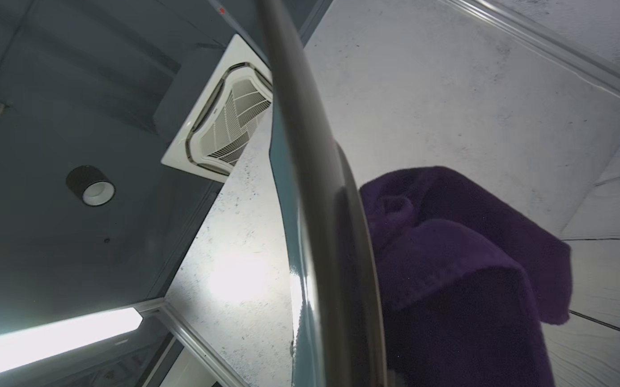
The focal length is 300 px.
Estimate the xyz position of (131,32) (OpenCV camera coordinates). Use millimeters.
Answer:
(-925, -787, 1785)

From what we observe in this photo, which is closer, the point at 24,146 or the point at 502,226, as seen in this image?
the point at 502,226

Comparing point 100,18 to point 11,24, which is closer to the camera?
point 11,24

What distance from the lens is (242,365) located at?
0.711 meters

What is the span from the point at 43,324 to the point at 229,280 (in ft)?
1.038

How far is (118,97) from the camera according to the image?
1917mm

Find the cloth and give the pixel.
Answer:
(472, 299)

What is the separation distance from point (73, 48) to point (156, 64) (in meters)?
0.381

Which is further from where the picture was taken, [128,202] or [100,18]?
[128,202]

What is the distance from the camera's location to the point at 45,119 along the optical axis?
173.7 centimetres

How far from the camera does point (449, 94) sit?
2.000 ft

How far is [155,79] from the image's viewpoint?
1994 millimetres

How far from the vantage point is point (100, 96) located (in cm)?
184.9

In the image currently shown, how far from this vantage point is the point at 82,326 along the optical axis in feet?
1.997

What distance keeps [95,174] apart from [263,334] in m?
1.209

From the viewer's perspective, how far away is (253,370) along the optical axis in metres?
0.701

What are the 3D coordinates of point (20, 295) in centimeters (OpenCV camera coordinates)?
(-176.8, 59.6, 208.9)

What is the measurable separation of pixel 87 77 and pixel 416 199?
208.3 centimetres
